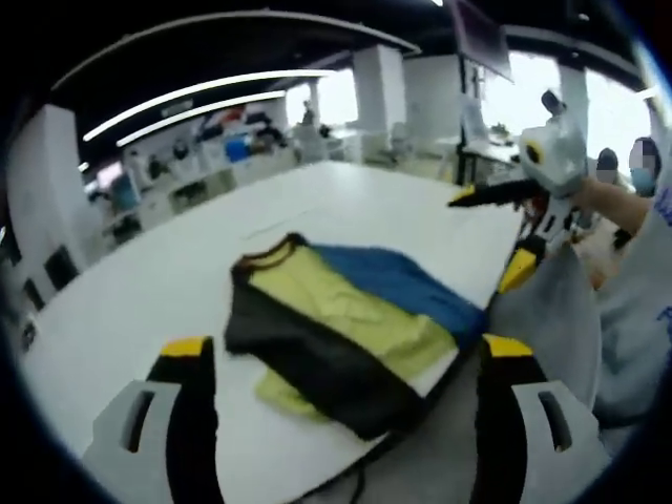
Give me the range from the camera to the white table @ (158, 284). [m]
Depth: 0.44 m.
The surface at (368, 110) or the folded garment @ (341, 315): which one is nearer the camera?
Going with the folded garment @ (341, 315).
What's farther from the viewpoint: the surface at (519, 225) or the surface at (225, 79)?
I'd go with the surface at (225, 79).
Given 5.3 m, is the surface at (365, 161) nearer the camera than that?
Yes.
